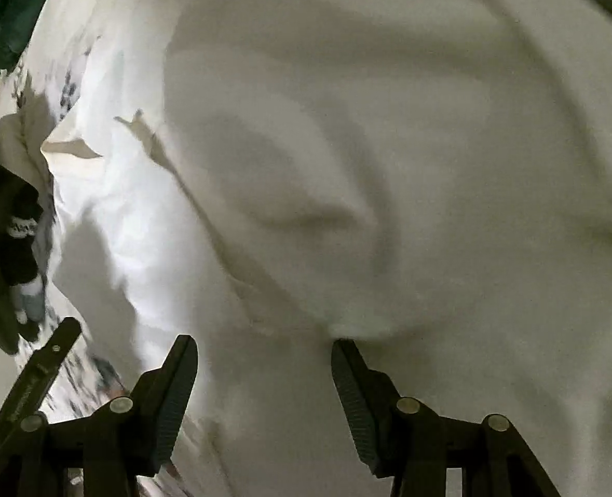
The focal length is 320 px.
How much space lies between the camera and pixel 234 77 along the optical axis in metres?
0.122

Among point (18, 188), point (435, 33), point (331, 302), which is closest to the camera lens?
point (435, 33)

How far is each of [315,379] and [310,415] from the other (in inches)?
0.77

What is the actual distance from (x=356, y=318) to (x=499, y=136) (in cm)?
8.1

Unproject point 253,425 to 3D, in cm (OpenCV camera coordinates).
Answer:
(-2.4, 8.7, 14.2)

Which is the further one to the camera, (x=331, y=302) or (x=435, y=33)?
(x=331, y=302)

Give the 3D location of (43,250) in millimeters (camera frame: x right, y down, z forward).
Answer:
(-254, -1, 242)

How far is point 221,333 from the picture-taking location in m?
0.143

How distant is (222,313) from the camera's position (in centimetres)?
14.0

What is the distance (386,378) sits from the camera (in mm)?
88

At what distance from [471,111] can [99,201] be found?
0.209 m

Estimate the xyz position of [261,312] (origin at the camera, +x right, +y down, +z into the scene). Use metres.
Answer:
(-0.018, 0.026, 0.133)

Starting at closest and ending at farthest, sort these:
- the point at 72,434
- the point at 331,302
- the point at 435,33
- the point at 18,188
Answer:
1. the point at 72,434
2. the point at 435,33
3. the point at 331,302
4. the point at 18,188

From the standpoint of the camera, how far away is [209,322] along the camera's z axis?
14.5 centimetres

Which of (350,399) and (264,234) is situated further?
(264,234)

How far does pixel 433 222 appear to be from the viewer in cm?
9.9

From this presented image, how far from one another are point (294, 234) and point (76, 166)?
170 mm

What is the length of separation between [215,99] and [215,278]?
80 millimetres

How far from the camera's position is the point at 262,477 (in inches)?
5.74

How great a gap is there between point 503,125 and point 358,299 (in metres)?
0.079

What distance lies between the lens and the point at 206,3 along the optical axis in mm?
121

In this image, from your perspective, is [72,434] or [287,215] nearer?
[72,434]

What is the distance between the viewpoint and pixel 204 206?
138 mm
